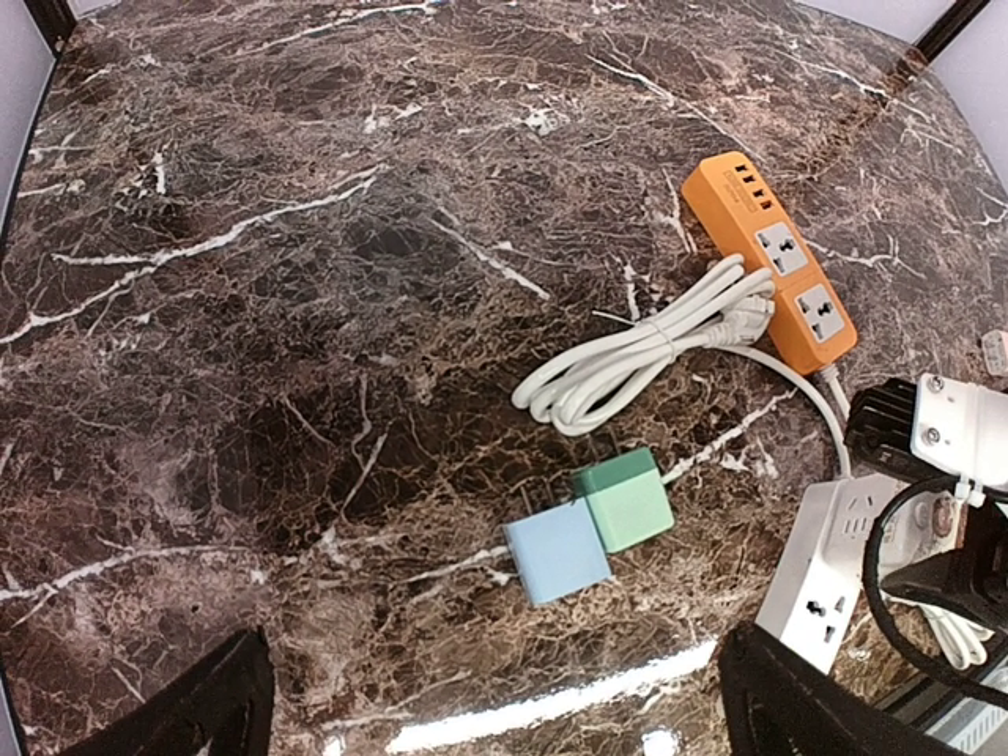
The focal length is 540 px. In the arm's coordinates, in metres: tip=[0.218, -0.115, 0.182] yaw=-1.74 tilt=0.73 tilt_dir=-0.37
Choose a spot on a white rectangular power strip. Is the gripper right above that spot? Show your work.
White rectangular power strip: at (807, 610)
Going straight down, the gripper lands at: (442, 589)
Error right in the image: about 0.198 m
Error up in the image: about -0.029 m
Image right, in the arm's axes = (cos(yaw), sin(yaw)) = (cos(-1.74), sin(-1.74)) = (-0.168, -0.986)
Image up, in the arm's axes = (-sin(yaw), cos(yaw)) = (0.986, -0.168)
Move = error right * image right + error up * image up = 0.198 * (-0.168, -0.986) + (-0.029) * (0.986, -0.168) = (-0.062, -0.190) m
New position = tip + move = (0.218, -0.115) + (-0.062, -0.190) = (0.156, -0.305) m
Length of the move = sqrt((-0.062)^2 + (-0.190)^2) = 0.200 m
Lined up (within 0.02 m)? 0.200 >= 0.02, so no
